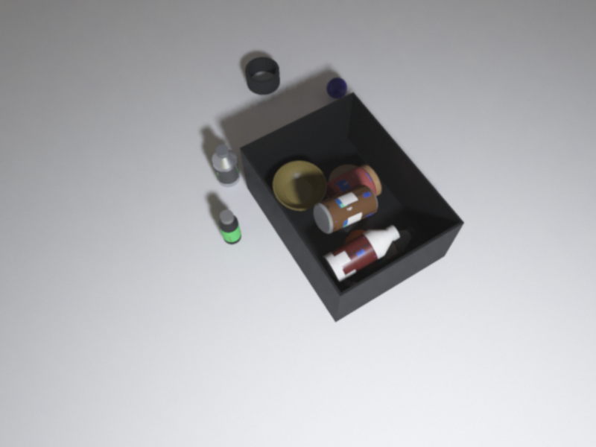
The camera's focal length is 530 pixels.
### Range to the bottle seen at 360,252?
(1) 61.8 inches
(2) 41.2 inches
(2)

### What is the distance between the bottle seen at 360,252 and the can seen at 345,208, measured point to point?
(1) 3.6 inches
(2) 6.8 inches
(1)

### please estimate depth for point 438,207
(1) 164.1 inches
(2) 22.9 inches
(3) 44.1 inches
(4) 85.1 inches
(3)

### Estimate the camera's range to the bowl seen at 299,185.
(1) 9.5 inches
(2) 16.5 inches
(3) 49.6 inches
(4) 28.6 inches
(3)

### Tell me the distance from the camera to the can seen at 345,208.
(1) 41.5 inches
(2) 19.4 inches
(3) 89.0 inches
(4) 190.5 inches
(1)

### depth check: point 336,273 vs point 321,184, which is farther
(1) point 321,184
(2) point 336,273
(1)

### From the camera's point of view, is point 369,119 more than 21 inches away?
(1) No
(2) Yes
(2)

